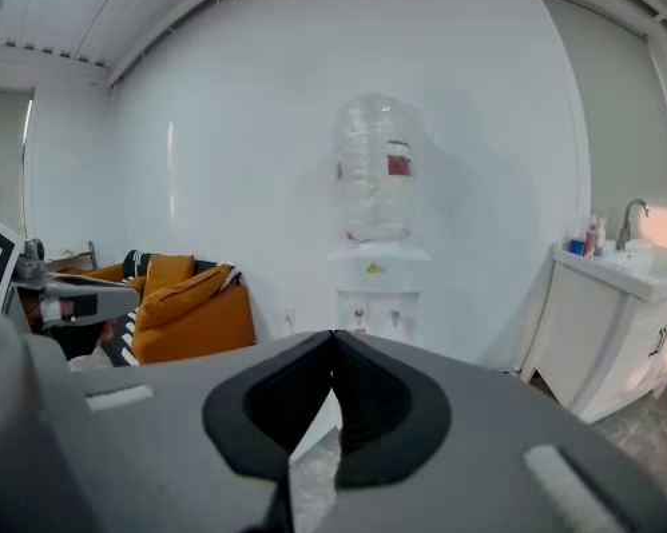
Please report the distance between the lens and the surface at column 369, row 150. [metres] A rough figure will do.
Somewhere near 0.53 metres.
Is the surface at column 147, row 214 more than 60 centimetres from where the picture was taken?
yes
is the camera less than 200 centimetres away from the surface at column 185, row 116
yes
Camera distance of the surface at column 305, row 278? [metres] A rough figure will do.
1.07 metres, roughly.
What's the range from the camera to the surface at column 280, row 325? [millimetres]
That's 1244 millimetres.
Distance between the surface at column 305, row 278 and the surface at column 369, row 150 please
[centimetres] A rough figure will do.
About 73 centimetres, straight-line.
